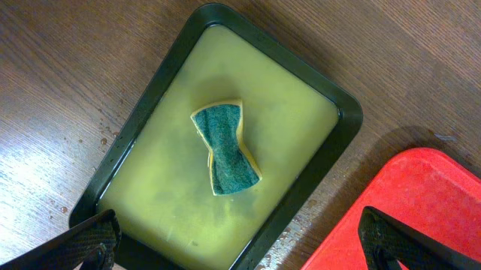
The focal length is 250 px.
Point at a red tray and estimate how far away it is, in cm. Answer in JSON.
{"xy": [423, 190], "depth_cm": 28.2}
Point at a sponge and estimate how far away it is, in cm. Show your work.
Pixel: (234, 172)
Edge pixels: (214, 103), (238, 191)
Span in the image = √((238 − 214)² + (191 − 103)²) = 91 px
Actual span ≈ 9.1 cm
Distance from the camera = focal length × actual span / span in the image = 250 × 9.1 / 91 = 25.0 cm
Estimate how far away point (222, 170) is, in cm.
24.7
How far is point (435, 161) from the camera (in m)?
0.270
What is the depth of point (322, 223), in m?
0.289
